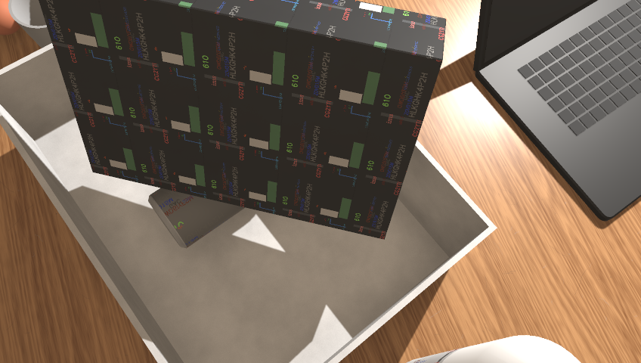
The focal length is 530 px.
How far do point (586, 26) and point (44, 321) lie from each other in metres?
0.750

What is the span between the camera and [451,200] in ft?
1.682

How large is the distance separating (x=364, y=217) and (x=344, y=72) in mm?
157

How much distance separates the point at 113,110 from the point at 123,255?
17.7cm

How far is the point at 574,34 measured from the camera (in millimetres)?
713

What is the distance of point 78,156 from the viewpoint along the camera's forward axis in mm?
598

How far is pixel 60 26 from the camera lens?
0.402m

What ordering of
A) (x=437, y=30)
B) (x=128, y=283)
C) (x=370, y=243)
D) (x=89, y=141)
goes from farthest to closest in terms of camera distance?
1. (x=370, y=243)
2. (x=128, y=283)
3. (x=89, y=141)
4. (x=437, y=30)

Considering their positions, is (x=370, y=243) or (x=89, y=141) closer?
(x=89, y=141)

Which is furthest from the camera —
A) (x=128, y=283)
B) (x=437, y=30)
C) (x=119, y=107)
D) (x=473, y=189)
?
(x=473, y=189)

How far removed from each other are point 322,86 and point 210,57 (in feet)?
0.281

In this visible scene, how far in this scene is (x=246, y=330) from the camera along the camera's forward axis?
21.43 inches

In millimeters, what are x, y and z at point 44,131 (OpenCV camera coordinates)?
(-311, -57, 600)

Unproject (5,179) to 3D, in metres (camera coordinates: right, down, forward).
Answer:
(-0.346, -0.002, 0.584)

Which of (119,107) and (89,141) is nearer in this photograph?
(119,107)

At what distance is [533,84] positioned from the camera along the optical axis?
2.217ft

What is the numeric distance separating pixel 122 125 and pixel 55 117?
0.177m

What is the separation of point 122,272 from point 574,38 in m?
0.634

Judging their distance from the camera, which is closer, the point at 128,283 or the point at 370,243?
the point at 128,283

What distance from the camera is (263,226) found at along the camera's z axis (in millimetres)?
586

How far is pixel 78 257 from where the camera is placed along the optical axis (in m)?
0.559

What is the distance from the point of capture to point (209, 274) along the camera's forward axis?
22.11 inches

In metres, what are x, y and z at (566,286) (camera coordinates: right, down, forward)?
(0.275, 0.117, 0.594)
